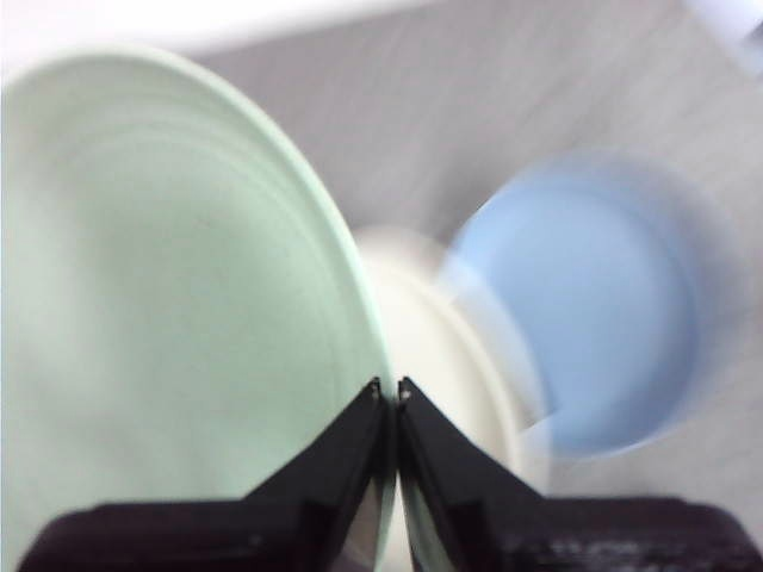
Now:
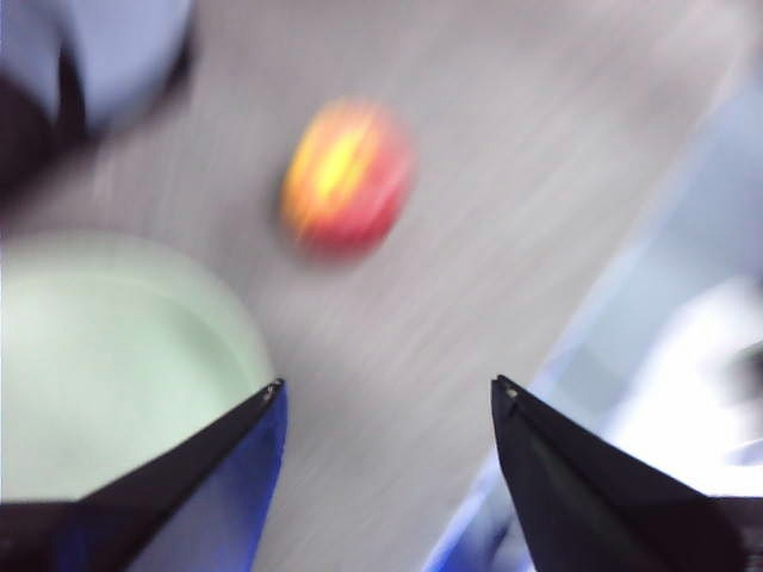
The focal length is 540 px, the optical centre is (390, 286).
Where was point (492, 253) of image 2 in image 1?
out of view
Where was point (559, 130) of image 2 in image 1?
out of view
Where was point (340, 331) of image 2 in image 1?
out of view
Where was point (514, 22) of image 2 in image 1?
out of view
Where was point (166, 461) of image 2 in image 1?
on the gripper
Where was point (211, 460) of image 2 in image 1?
on the gripper
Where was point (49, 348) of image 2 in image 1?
out of view
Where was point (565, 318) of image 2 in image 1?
out of view
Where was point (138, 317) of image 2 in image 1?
out of view
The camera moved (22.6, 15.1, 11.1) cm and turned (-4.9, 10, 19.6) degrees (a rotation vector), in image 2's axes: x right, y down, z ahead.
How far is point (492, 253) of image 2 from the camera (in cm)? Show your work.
Match in image 1: out of view, so can't triangulate
Depth ≈ 38.0 cm
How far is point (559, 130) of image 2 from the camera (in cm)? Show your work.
Match in image 1: out of view, so can't triangulate
Depth ≈ 43.7 cm
